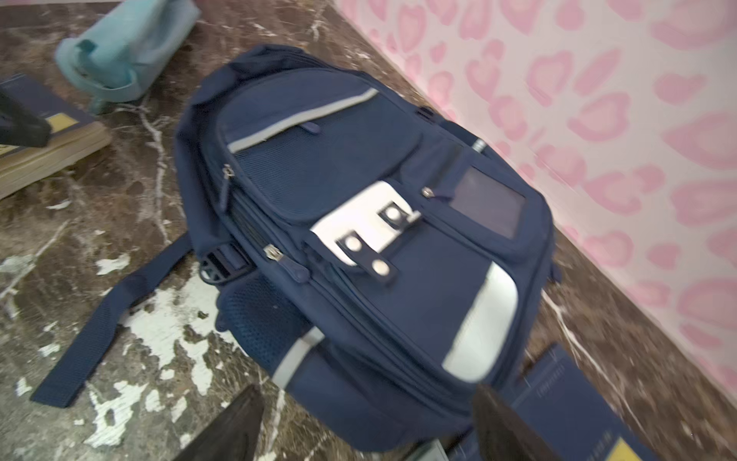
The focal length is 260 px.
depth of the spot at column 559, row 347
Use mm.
298 millimetres from the camera.
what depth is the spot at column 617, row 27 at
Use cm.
Looks like 30.6 centimetres.
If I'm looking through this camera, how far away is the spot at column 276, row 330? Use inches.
7.6 inches, roughly.
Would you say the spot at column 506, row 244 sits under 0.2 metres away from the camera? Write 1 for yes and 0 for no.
0
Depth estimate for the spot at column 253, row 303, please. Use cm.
That's 20.3 centimetres.
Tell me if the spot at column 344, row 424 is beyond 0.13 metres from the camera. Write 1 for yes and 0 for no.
1
